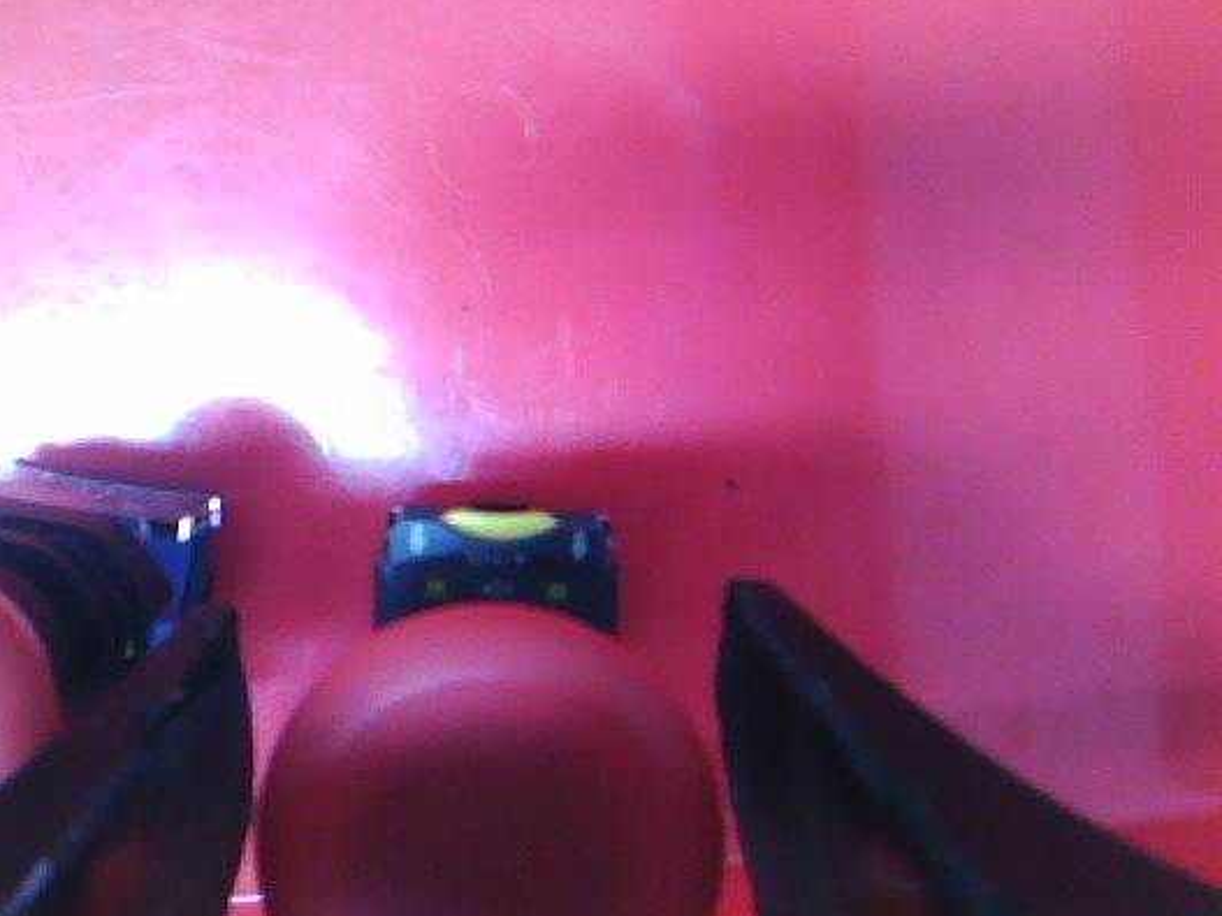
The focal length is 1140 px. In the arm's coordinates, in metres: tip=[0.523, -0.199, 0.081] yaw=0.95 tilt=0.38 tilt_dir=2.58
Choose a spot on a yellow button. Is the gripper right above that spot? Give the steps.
Yellow button: at (476, 522)
Where the gripper would land: (502, 683)
Error right in the image: about -0.003 m
Error up in the image: about 0.013 m
Image right, in the arm's axes = (cos(yaw), sin(yaw)) = (cos(0.95), sin(0.95)) = (0.582, 0.813)
Image up, in the arm's axes = (-sin(yaw), cos(yaw)) = (-0.813, 0.582)
Move = error right * image right + error up * image up = -0.003 * (0.582, 0.813) + 0.013 * (-0.813, 0.582) = (-0.012, 0.005) m
Goal = tip + move = (0.523, -0.199) + (-0.012, 0.005) = (0.511, -0.194) m
Length of the move = sqrt((-0.012)^2 + 0.005^2) = 0.013 m
Lined up (within 0.02 m)? 0.013 < 0.02, so yes
